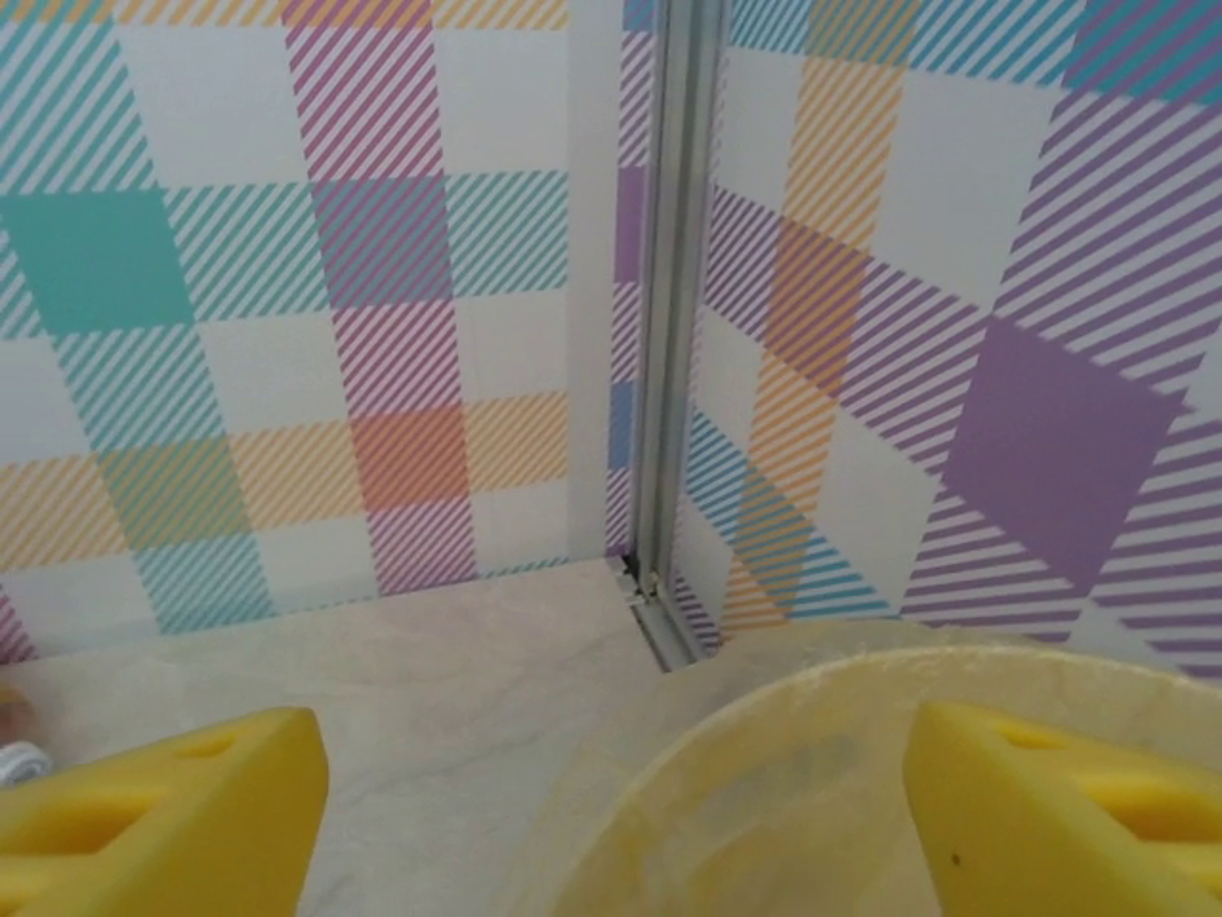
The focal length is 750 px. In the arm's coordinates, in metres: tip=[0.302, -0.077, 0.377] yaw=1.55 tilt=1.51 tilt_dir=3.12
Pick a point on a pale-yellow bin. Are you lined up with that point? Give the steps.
Pale-yellow bin: at (860, 675)
Spot straight below the gripper: below the picture
Offset right in the picture ≈ 0.069 m
Offset up in the picture ≈ 0.082 m
Picture right, in the arm's axes = (cos(yaw), sin(yaw)) = (cos(1.55), sin(1.55)) = (0.021, 1.000)
Picture up, in the arm's axes = (-sin(yaw), cos(yaw)) = (-1.000, 0.021)
Move = offset right · picture right + offset up · picture up = 0.069 · (0.021, 1.000) + 0.082 · (-1.000, 0.021) = (-0.081, 0.071) m
Target = tip + move = (0.302, -0.077) + (-0.081, 0.071) = (0.221, -0.006) m
Distance to move = √((-0.081)² + 0.071²) = 0.108 m
Lined up (within 0.02 m)? 0.108 ≥ 0.02, so no
